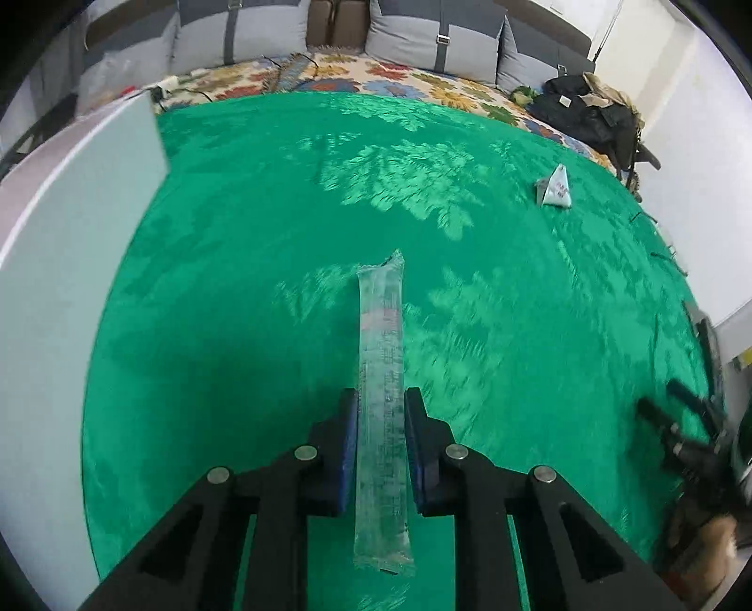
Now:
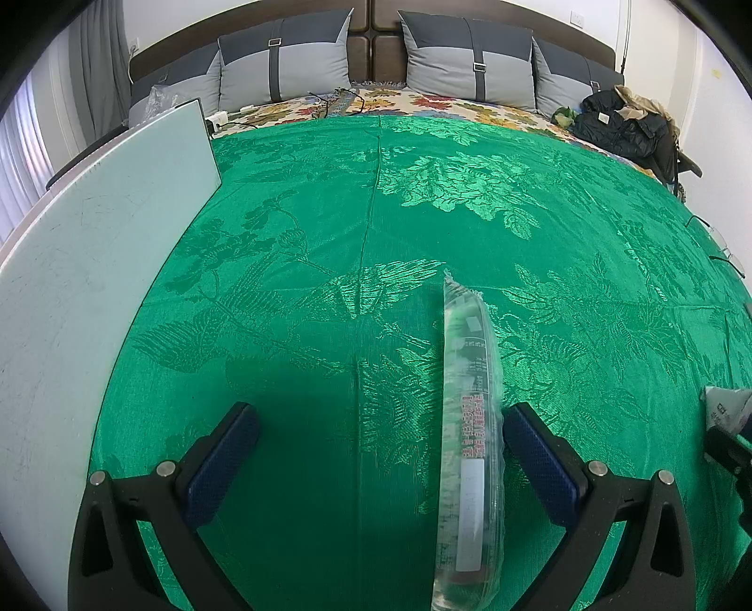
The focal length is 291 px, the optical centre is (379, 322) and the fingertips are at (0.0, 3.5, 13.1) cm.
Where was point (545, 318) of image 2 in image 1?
[465, 319]
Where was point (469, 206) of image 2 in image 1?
[406, 204]
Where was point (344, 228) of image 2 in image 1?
[286, 229]
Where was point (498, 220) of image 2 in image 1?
[432, 219]
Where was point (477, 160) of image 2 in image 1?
[421, 150]
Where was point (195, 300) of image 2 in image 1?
[152, 305]
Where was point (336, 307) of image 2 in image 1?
[280, 312]
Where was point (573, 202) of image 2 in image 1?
[511, 198]
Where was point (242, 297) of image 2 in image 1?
[195, 302]
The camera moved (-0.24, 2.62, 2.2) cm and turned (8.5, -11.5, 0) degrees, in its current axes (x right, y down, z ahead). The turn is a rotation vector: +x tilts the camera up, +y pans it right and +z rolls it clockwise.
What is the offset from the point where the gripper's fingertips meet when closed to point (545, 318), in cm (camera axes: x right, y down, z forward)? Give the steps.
Match in image 1: (465, 319)
Lens distortion: noticeable, but triangulation still works here
Without the rotation = (465, 319) rotated by (-8.5, 11.5, 0) degrees = (535, 364)
Shift in y = 364 − 318 = 46 px
Pixels from centre = 364 − 322 = 42 px
Depth = (focal length × move down − pixels from centre × move ahead) ÷ shift = (291 × 2.62 − 42 × 2.2) ÷ 46 = (762.42 − 92.4) ÷ 46 = 670.02 ÷ 46 = 14.6 cm
Right of the camera ≈ 9.4 cm
Down from the camera ≈ -0.2 cm
From the fingertips = (right, down, depth) − fingertips = (9.4, -0.2, 14.6) − (0.0, 3.5, 13.1) = (9.4, -3.7, 1.5) cm
Is that point where the fingertips would close? no
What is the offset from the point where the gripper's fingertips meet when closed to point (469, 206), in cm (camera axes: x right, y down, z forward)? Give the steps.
Match in image 1: (406, 204)
Lens distortion: too large to triangulate
Depth by eye ≈ 20.3 cm
Right of the camera ≈ 6.9 cm
Down from the camera ≈ -8.9 cm
From the fingertips = (right, down, depth) − fingertips = (6.9, -8.9, 20.3) − (0.0, 3.5, 13.1) = (6.9, -12.4, 7.2) cm
Is that point where the fingertips would close? no
